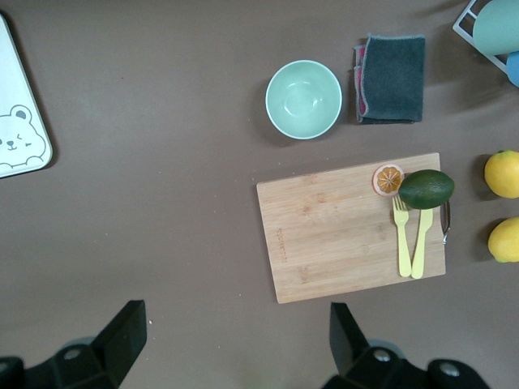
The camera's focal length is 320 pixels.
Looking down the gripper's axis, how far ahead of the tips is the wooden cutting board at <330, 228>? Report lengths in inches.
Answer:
Estimated 16.0 inches.
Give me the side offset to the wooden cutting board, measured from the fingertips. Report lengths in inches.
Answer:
5.5 inches right to line up with the wooden cutting board.
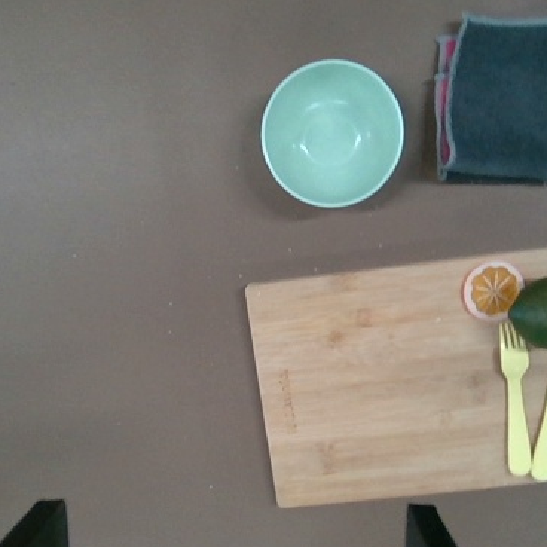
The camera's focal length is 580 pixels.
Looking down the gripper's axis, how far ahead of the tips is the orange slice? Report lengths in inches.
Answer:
Estimated 14.9 inches.
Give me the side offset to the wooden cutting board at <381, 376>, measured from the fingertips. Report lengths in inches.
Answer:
4.5 inches right to line up with the wooden cutting board.
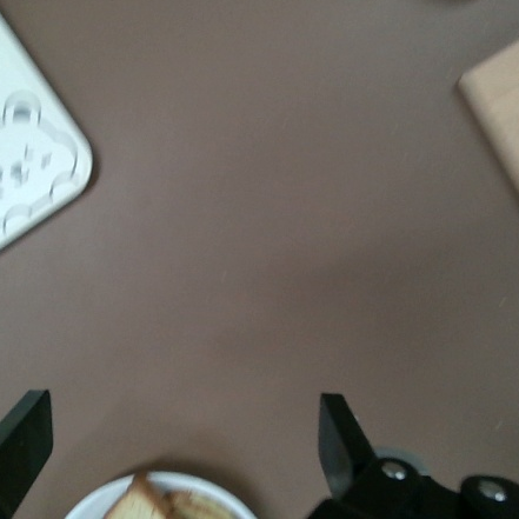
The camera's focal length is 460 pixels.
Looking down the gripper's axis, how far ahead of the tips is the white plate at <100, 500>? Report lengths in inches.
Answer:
Estimated 9.6 inches.
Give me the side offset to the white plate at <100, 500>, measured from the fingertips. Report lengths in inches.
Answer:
3.9 inches left to line up with the white plate at <100, 500>.
